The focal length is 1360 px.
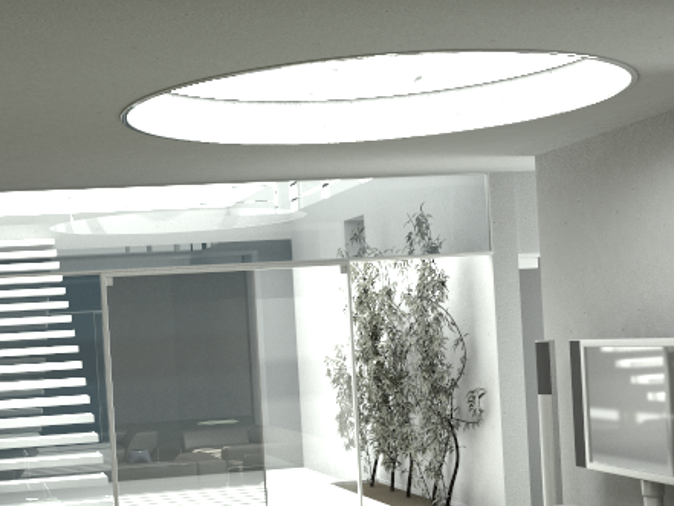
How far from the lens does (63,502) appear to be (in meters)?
9.17

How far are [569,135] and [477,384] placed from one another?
271cm

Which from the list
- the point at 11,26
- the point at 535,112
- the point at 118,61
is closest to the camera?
the point at 11,26

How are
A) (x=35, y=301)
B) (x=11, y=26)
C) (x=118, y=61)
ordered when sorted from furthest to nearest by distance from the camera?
(x=35, y=301), (x=118, y=61), (x=11, y=26)

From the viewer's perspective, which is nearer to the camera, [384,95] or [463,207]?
[384,95]

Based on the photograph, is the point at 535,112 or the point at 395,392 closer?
the point at 535,112

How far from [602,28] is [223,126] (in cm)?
280

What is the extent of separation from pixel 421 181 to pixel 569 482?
2.45 m

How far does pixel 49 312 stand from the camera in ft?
30.3

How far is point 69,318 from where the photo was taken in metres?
9.28

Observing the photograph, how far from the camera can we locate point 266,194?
972 centimetres

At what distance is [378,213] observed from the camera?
993cm

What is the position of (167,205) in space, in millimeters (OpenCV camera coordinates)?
(-1193, -334, 9522)

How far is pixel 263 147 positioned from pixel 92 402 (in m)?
2.44

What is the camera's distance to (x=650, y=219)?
7.90 meters

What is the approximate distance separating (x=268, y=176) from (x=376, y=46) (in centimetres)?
418

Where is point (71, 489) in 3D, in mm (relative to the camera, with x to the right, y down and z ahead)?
(-1841, 1639, 9198)

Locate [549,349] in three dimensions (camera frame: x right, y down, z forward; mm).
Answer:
(1331, 612, 8682)

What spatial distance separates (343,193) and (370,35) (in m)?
4.73

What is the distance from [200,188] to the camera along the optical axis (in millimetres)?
9589

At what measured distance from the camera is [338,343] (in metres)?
9.74

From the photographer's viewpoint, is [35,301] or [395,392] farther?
[395,392]

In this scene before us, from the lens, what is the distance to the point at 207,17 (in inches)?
184
